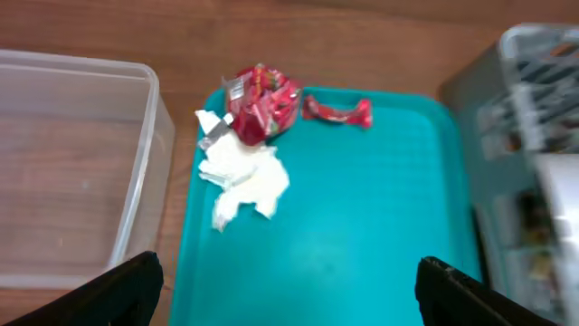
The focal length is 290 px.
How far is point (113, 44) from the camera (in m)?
0.381
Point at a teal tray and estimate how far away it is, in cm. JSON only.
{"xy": [312, 267], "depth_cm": 30.7}
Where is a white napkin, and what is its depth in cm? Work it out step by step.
Position in the image: (242, 167)
Edges: (215, 184), (282, 165)
Apparent size = √((282 - 215)² + (184 - 165)²) = 70 px
Physical size ≈ 7.4 cm
Depth = focal length × physical size / apparent size = 290 × 7.4 / 70 = 30.7 cm
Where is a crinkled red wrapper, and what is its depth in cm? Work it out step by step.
Position in the image: (264, 93)
Edges: (233, 114), (297, 85)
Apparent size = √((297 - 233)² + (114 - 85)²) = 70 px
Physical size ≈ 8.0 cm
Depth = focal length × physical size / apparent size = 290 × 8.0 / 70 = 33.1 cm
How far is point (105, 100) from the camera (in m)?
0.301
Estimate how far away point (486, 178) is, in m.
0.308
